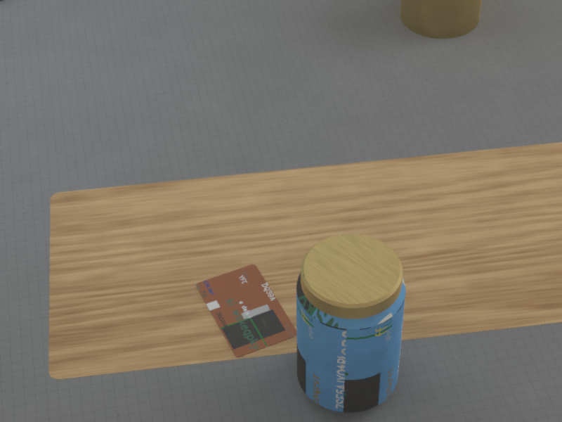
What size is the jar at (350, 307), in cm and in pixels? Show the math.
Actual size ~ 13.3 cm
Edges: (350, 234), (350, 411)
Size in pixels = 411 - 234 = 177 px
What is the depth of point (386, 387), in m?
0.86
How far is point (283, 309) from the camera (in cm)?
94.3
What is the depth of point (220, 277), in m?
0.97
